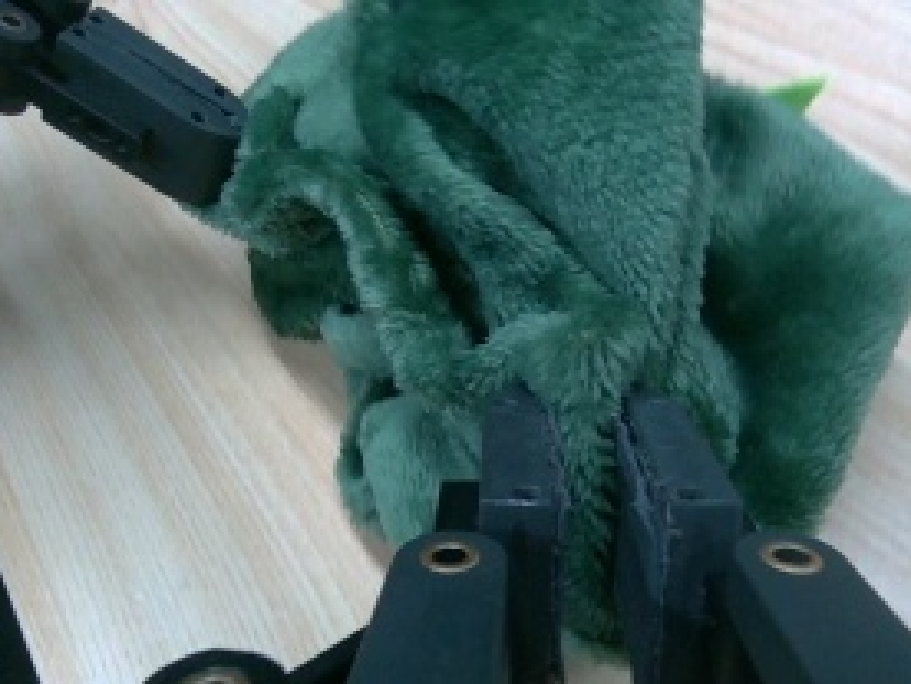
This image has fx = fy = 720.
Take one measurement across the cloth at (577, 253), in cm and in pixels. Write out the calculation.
Actual size ~ 10.9 cm
Opposite edges: (349, 508), (729, 85)
Size in pixels = sqrt((729 - 349)**2 + (508 - 85)**2) = 569 px
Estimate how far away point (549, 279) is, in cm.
9.7
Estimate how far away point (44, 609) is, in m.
0.167
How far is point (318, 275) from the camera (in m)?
0.169
